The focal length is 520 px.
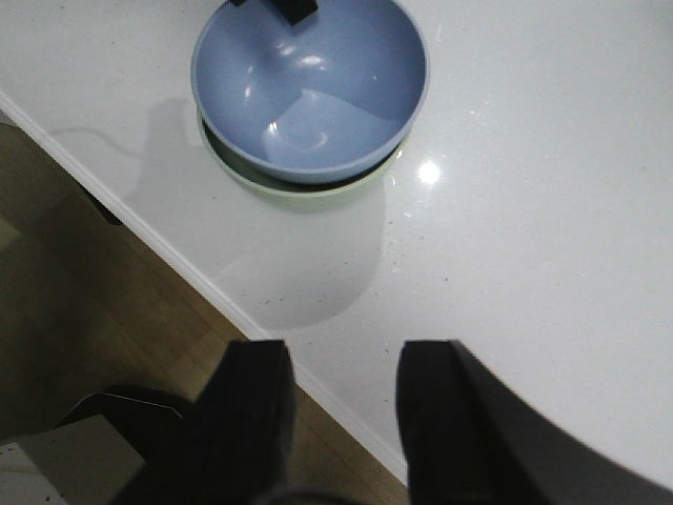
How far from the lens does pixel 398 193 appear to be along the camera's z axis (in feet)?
1.19

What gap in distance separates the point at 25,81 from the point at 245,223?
0.703 ft

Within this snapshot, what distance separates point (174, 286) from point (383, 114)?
937 mm

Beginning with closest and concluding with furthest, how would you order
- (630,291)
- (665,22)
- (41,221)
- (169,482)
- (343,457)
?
(169,482)
(630,291)
(665,22)
(343,457)
(41,221)

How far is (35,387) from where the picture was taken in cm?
108.8

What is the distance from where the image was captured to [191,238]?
34.9 centimetres

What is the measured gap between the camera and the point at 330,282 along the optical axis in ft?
1.10

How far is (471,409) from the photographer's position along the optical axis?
87mm

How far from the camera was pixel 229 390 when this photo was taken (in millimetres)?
89

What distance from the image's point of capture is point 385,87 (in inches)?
13.54

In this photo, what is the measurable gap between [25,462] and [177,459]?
71.5 centimetres

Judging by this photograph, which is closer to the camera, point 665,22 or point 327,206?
point 327,206

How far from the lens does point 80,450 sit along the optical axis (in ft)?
2.47

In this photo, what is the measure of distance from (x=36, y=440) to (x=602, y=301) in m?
0.71

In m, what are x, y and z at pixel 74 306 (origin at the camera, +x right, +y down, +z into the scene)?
(-0.575, 0.147, 1.159)

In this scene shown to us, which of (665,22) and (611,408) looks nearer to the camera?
(611,408)

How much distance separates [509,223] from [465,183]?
1.63 inches

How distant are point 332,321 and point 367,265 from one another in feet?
0.14

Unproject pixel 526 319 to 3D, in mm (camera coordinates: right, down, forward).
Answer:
(121, 50, 327)

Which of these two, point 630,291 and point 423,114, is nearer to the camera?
point 630,291

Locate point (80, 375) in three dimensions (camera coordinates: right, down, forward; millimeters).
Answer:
(-531, 283, 1098)

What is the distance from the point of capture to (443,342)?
11.5 centimetres

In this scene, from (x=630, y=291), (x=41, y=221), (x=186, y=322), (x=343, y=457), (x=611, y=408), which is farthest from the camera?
(x=41, y=221)
